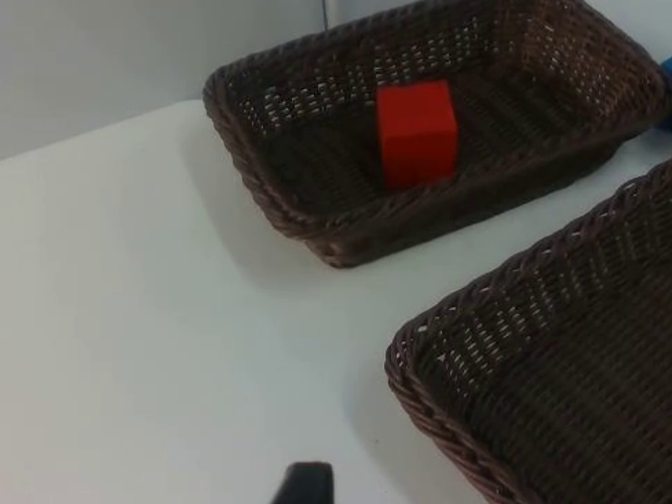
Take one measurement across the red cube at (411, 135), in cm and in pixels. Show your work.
True size ≈ 5.0 cm
Endpoints: (381, 139), (456, 130)
Size in pixels = sqrt((456 - 381)^2 + (139 - 130)^2) = 76 px
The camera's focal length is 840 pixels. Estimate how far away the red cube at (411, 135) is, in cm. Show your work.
Distance from the camera = focal length * true size / size in pixels = 840 * 5.0 / 76 = 55.3 cm
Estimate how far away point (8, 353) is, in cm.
54.9
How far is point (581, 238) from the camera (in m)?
0.500
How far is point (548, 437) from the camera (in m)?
0.470
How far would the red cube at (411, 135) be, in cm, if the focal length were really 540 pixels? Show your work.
Distance from the camera = focal length * true size / size in pixels = 540 * 5.0 / 76 = 35.5 cm
